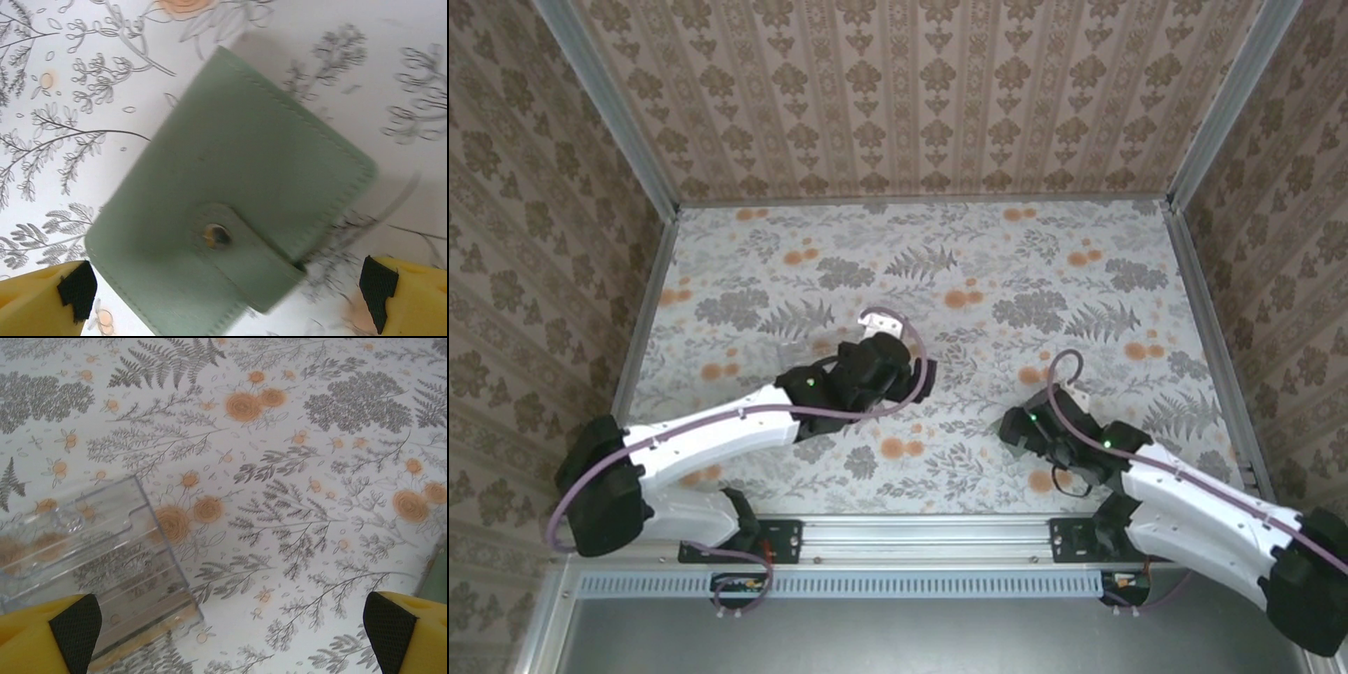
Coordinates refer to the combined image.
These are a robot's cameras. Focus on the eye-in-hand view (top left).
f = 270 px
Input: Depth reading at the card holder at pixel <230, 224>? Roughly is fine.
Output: roughly 4 inches
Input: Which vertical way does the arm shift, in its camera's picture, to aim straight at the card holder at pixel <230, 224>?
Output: up
